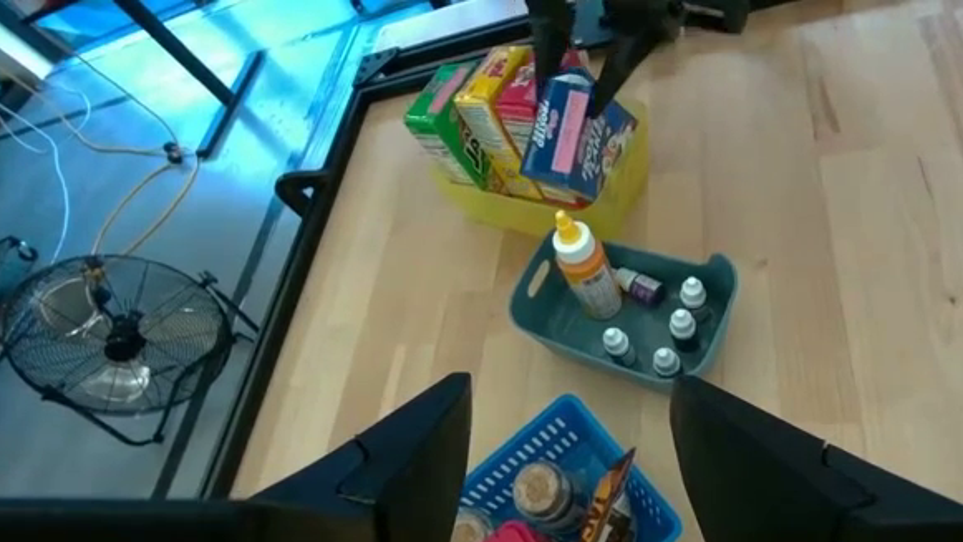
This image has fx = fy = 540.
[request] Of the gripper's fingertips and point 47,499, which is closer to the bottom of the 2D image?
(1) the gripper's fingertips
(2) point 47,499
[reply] 2
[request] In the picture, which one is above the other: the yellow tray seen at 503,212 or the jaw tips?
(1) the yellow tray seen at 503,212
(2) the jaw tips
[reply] 1
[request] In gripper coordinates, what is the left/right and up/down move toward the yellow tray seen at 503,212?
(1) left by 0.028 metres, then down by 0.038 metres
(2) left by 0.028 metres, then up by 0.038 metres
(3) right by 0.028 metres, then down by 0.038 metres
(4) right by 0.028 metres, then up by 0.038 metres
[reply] 1
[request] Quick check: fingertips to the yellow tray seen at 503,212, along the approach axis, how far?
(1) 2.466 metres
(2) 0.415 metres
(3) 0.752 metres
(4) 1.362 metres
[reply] 2
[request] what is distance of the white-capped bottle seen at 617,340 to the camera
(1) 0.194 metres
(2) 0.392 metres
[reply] 2
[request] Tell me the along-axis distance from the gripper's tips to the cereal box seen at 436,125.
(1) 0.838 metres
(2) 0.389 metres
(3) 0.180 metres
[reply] 2
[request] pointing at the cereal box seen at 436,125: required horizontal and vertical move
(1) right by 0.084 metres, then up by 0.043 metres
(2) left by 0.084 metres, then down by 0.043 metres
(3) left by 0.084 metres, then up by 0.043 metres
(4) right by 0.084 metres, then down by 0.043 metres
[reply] 3
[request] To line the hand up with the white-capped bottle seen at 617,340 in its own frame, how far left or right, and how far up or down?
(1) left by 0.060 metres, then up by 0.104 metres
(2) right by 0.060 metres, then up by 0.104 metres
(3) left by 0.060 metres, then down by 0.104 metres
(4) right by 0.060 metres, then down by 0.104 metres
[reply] 4
